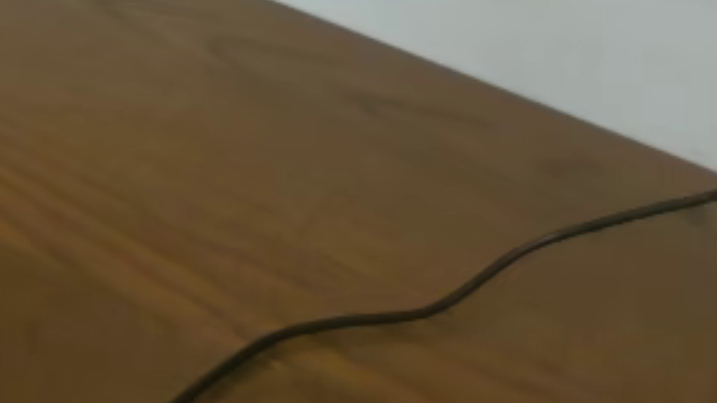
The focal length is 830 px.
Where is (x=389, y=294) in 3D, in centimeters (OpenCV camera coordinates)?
(1.4, 4.3, 39.2)

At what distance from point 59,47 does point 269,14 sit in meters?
0.17

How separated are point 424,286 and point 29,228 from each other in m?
0.18

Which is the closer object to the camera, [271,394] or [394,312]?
[271,394]

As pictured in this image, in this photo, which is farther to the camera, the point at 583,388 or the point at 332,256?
the point at 332,256

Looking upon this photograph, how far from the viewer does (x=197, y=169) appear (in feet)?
1.42

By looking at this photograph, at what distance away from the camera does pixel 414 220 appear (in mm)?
447

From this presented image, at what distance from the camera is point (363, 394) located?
13.35 inches

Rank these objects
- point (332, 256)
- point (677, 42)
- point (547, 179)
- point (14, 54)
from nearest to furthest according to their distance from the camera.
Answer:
point (332, 256)
point (14, 54)
point (547, 179)
point (677, 42)

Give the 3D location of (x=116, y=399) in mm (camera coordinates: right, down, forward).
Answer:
(-87, 71, 303)

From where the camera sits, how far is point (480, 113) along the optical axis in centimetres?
57.5

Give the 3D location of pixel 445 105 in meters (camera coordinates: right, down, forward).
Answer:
(0.060, -0.067, 0.571)

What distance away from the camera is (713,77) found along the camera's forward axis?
575mm

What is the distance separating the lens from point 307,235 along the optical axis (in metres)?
0.41

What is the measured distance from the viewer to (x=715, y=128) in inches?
23.36

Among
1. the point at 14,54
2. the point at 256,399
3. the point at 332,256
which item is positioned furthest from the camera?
the point at 14,54

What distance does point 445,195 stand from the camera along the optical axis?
0.48 metres

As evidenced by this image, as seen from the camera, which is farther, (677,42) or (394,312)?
(677,42)

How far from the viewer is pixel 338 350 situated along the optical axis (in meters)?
0.35

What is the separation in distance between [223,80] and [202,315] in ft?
0.69

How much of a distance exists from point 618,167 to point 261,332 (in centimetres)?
31.6

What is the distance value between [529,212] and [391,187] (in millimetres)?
84

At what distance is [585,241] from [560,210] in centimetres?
2.9
